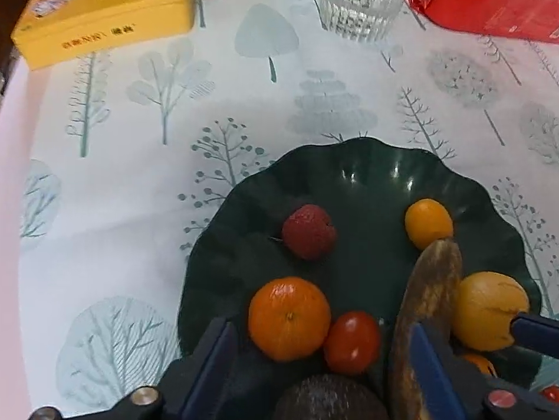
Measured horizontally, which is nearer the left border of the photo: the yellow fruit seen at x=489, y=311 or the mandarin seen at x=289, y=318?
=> the mandarin
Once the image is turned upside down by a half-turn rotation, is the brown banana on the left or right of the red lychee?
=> left
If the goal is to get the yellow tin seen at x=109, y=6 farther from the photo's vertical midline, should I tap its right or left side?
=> right
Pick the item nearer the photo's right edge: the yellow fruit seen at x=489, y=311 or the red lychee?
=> the yellow fruit
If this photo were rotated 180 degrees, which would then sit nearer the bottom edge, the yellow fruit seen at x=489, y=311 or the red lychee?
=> the red lychee
